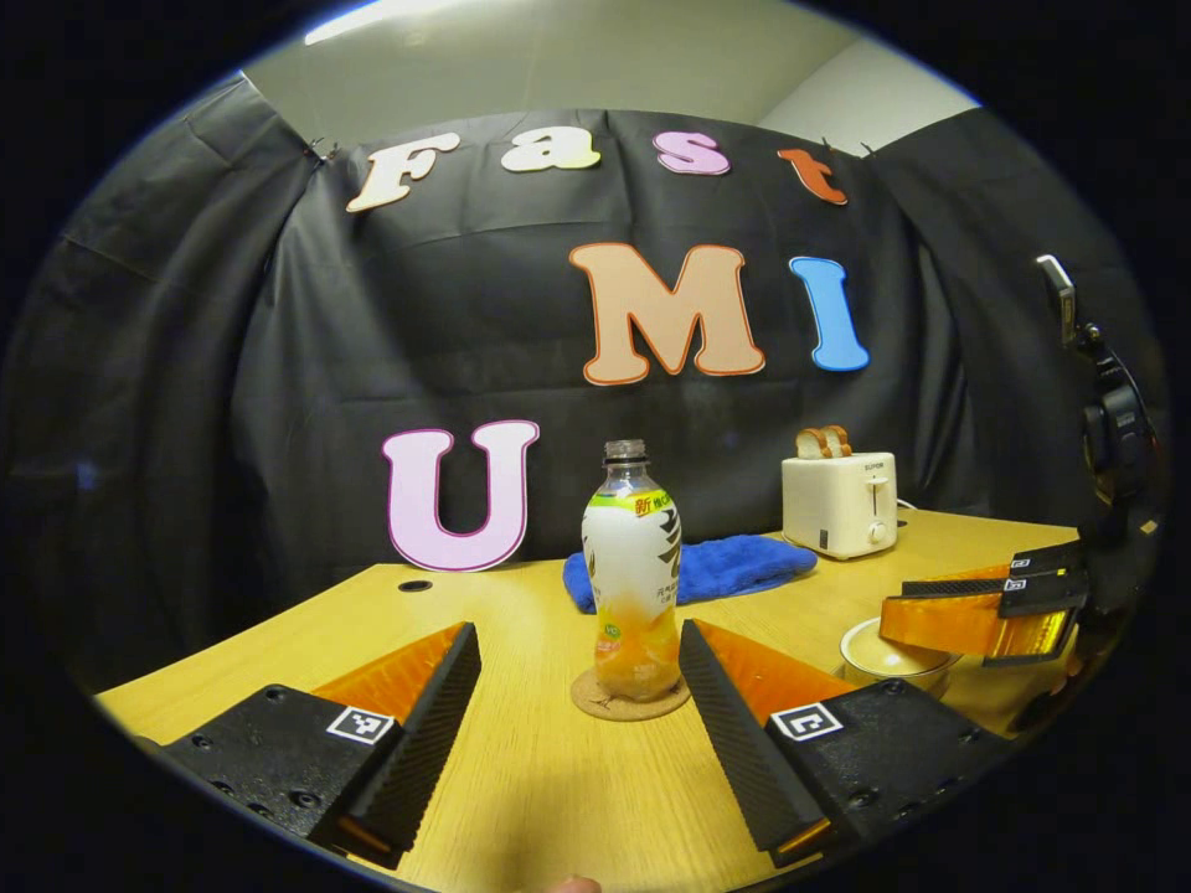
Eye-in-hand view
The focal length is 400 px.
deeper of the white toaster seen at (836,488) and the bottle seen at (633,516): the white toaster
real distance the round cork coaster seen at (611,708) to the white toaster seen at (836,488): 44 cm
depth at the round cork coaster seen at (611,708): 23 cm
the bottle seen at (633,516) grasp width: 5 cm
